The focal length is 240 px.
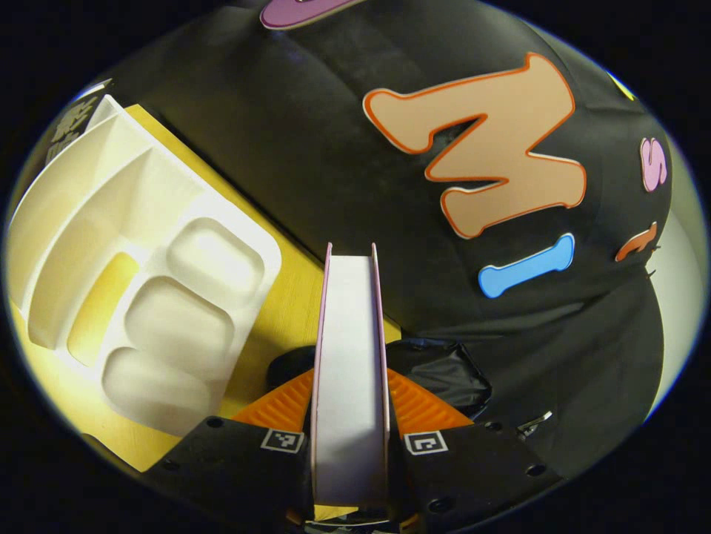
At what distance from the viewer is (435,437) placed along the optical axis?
0.194 feet

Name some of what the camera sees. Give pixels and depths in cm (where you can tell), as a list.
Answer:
- book (349, 370): 10.5 cm
- yellow desk (284, 297): 48.4 cm
- white moulded tray (141, 297)

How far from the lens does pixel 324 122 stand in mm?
265

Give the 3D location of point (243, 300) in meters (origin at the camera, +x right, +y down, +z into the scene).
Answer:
(-0.106, 0.035, 0.204)

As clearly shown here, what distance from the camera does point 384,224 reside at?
1.332ft

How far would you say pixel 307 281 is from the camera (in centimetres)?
54.2

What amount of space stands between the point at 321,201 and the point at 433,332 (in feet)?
2.120

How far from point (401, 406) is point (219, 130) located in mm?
436

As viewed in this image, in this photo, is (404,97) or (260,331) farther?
(260,331)

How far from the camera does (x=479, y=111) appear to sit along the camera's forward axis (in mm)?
211

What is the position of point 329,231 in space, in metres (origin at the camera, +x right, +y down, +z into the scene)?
(-0.049, -0.074, 0.431)

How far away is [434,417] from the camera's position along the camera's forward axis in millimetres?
77

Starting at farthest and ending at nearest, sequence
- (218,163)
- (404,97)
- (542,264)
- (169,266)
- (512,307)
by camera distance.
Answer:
(512,307)
(542,264)
(218,163)
(404,97)
(169,266)

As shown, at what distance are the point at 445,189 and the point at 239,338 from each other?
0.357 metres

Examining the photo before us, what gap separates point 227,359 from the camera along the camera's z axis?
6.99 inches

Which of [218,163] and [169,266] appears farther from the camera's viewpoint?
[218,163]

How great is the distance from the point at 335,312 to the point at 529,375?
39.05 inches

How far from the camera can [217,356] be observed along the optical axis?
174mm
